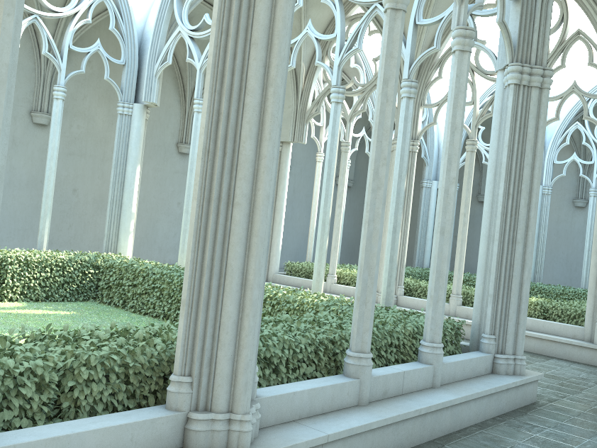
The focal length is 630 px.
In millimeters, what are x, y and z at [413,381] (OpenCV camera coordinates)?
(1117, 1522, 6097)

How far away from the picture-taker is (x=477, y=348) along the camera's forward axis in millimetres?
7765

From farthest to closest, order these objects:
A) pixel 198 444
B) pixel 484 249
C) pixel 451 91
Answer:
pixel 484 249, pixel 451 91, pixel 198 444

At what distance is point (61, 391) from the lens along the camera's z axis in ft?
13.0

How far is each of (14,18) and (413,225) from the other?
26287 millimetres

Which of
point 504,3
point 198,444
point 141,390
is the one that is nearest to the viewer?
point 198,444

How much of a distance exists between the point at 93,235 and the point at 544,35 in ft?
44.0

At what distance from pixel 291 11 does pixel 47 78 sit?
1364cm

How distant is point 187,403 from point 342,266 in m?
13.6

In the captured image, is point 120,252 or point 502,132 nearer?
point 502,132

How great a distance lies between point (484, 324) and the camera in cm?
760

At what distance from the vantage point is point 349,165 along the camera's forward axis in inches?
746

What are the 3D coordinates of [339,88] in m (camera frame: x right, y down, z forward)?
(0.64, -2.09, 9.64)

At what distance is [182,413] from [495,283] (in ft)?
15.4

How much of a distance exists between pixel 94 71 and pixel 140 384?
48.0 ft

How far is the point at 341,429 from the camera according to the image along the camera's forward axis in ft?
15.5

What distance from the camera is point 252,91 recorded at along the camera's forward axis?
4067 mm

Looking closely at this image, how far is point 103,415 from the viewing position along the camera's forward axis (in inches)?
148

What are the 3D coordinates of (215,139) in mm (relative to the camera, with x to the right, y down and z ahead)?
(-534, -548, 4066)

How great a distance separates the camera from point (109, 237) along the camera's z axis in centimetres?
1311

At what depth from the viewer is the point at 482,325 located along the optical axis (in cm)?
761

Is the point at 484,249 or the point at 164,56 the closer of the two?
the point at 484,249

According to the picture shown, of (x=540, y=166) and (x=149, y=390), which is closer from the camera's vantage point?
(x=149, y=390)
